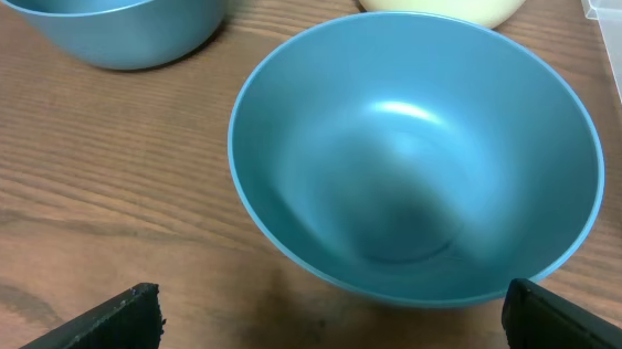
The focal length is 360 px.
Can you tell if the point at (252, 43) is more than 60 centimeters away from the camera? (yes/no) No.
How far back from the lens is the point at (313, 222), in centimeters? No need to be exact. 20 centimeters.
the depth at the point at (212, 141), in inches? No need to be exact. 10 inches.
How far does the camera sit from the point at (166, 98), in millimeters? 271 millimeters.
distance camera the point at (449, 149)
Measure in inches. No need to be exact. 9 inches.
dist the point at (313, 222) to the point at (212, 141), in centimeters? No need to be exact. 9 centimeters.
